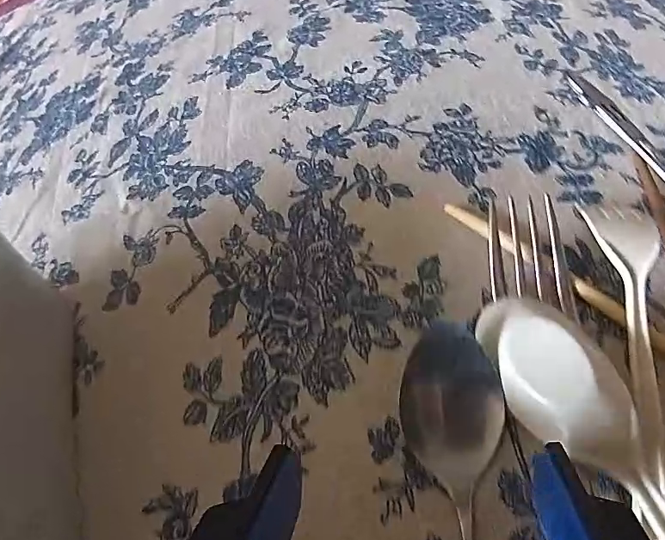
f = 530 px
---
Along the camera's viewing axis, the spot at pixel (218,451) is 5.9 inches out.
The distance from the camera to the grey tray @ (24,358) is 5.6 inches.
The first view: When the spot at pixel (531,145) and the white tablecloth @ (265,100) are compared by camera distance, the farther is the white tablecloth @ (265,100).
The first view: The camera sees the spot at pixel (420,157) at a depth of 8.1 inches.
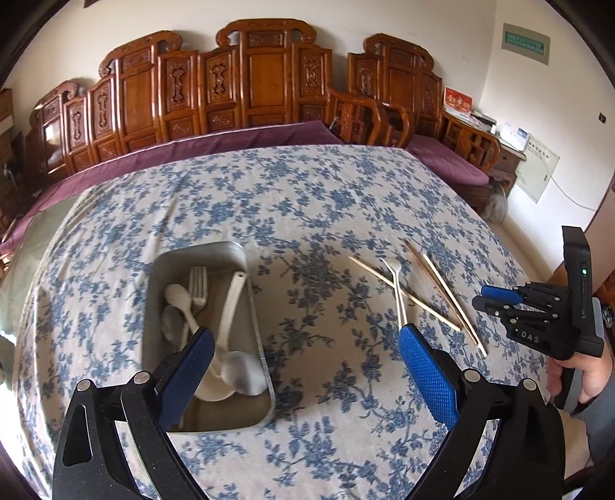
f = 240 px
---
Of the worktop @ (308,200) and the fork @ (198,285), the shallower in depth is the fork.
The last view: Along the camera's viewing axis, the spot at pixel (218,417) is 7.4 inches out.
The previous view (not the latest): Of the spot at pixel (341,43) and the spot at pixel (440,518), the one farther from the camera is the spot at pixel (341,43).
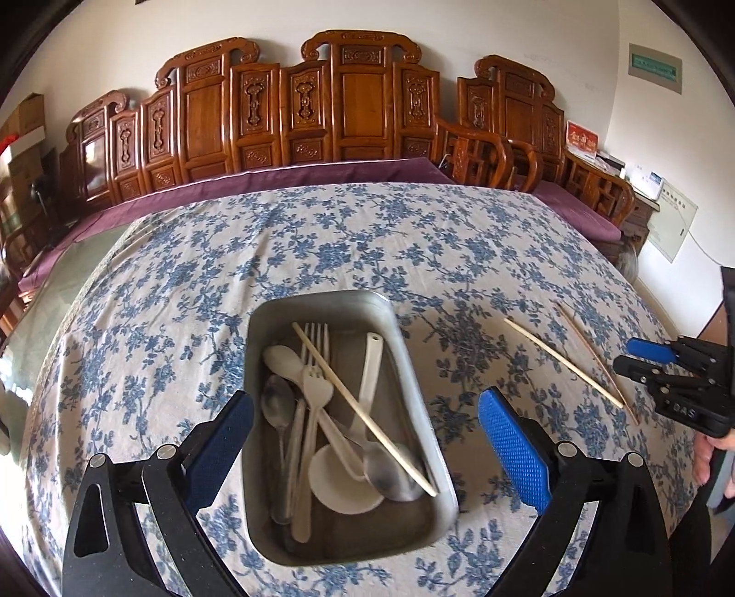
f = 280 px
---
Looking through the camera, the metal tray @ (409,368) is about 7.9 inches away.
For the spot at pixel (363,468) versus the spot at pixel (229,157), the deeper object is the spot at pixel (229,157).
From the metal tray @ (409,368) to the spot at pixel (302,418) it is 3.6 inches.
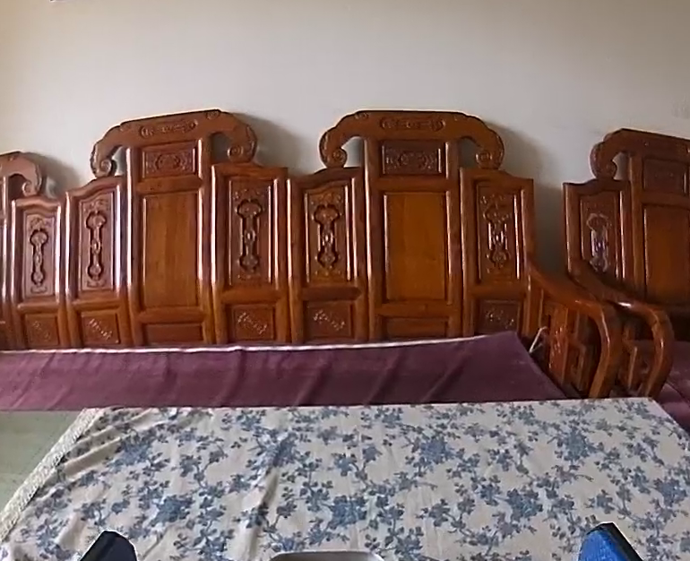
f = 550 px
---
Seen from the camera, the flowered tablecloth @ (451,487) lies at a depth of 27.1 inches.
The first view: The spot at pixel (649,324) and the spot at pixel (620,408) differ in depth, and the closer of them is the spot at pixel (620,408).
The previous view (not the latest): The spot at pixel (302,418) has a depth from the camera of 8.2 inches.
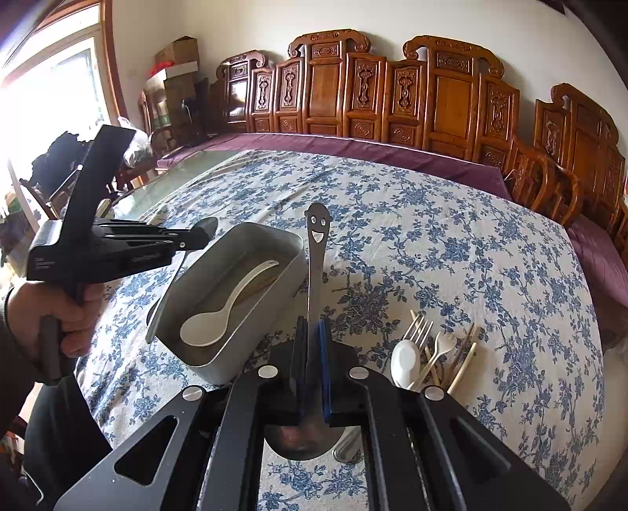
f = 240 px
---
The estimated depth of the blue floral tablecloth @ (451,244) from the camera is 14.1 inches.
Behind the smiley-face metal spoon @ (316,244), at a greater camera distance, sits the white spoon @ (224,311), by 5.2 inches.
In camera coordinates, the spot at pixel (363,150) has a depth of 39.1 inches.
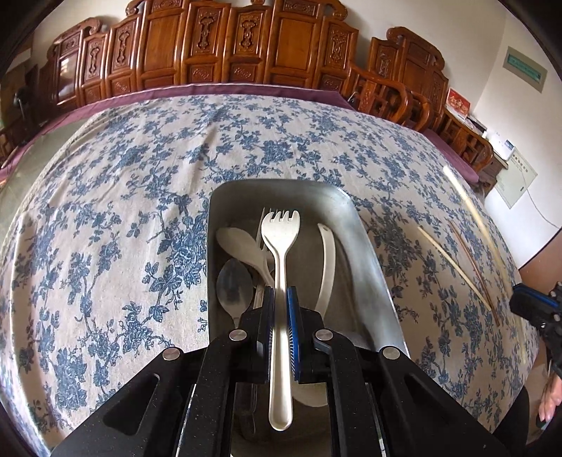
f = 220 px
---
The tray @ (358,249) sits 6.9 inches from the camera.
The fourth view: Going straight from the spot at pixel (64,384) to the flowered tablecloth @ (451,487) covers 42.0 inches.
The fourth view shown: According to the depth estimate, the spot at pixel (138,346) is 61.1 inches from the camera.
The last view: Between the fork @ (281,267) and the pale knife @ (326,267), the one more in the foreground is the fork.
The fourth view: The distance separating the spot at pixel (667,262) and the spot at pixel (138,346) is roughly 64.5 inches.
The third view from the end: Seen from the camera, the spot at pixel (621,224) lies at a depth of 60.3 inches.
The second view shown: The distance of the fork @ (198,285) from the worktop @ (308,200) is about 10.1 inches.
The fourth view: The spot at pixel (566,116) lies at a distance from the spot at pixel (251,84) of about 37.0 inches.
